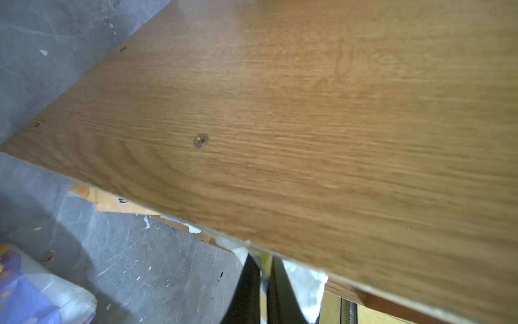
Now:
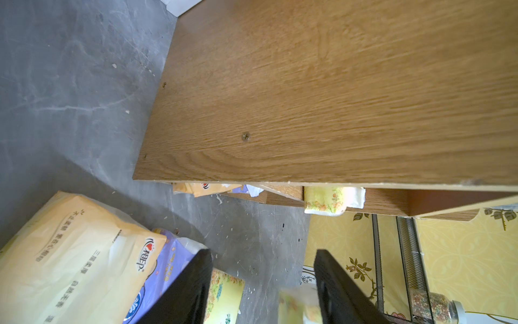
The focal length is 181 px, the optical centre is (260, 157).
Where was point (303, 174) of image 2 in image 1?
[278, 235]
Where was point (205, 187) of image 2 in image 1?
[122, 201]
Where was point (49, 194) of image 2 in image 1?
out of view
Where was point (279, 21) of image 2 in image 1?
[291, 27]
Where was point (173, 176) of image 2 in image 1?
[60, 166]
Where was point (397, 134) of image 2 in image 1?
[465, 215]
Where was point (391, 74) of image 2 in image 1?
[444, 119]
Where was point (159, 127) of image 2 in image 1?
[85, 92]
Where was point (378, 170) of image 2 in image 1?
[432, 278]
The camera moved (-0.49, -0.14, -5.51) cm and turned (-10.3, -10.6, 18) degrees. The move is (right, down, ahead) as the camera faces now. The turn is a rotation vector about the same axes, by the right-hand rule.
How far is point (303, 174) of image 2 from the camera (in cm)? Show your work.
Match in image 1: (278, 235)
Lens distortion: small
Without the rotation = (278, 235) rotated by (10.3, 10.6, -18) degrees = (329, 188)
Parallax in x = 329 − 303 = 26 px
Pixels from centre = 329 − 260 = 69 px
Depth = (focal length × move right − pixels from centre × move ahead) ÷ parallax = (181 × (-0.49) − 69 × (-5.51)) ÷ 26 = (-88.69 − (-380.19)) ÷ 26 = 291.5 ÷ 26 = 11.2 cm
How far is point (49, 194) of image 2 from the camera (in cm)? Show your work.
Match in image 1: out of view, so can't triangulate
Estimated depth ≈ 16.4 cm
